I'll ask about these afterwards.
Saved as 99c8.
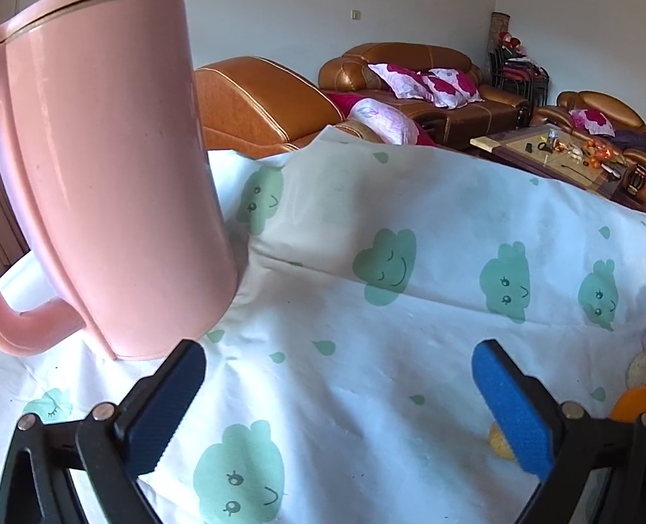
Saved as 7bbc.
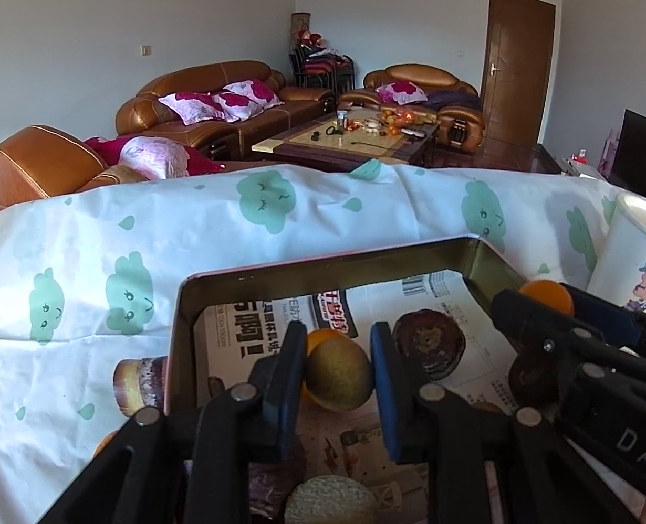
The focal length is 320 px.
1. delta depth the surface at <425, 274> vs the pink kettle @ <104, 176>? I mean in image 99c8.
The depth offset of the surface at <425, 274> relative to the pink kettle @ <104, 176> is 11 cm.
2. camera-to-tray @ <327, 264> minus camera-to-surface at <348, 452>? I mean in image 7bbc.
Compared with the surface at <348, 452>, the tray @ <327, 264> is farther from the lens by 6 cm.
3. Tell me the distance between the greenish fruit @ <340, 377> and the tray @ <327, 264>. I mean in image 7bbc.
The vector from the greenish fruit @ <340, 377> to the tray @ <327, 264> has a length of 10 cm.
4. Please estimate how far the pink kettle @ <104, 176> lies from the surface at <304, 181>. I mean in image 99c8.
In the real scene, the pink kettle @ <104, 176> and the surface at <304, 181> are separated by 16 cm, point to point.
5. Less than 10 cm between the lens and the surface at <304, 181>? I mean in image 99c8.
nope
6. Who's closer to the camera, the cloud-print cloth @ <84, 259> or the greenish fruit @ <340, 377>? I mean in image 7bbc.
Between the cloud-print cloth @ <84, 259> and the greenish fruit @ <340, 377>, the one more in the foreground is the greenish fruit.
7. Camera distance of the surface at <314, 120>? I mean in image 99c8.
The distance between the lens and the surface at <314, 120> is 97 cm.
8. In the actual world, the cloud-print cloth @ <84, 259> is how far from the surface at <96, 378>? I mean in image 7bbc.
Straight-line distance, the cloud-print cloth @ <84, 259> to the surface at <96, 378>: 10 cm.
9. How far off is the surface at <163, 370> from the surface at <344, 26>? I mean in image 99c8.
Straight-line distance, the surface at <344, 26> to the surface at <163, 370>: 281 cm.
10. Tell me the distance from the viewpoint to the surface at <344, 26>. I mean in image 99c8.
In camera coordinates, the surface at <344, 26> has a depth of 210 cm.
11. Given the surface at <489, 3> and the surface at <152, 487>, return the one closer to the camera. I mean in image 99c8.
Comparing how far the surface at <489, 3> and the surface at <152, 487> are from the camera, the nearer is the surface at <152, 487>.
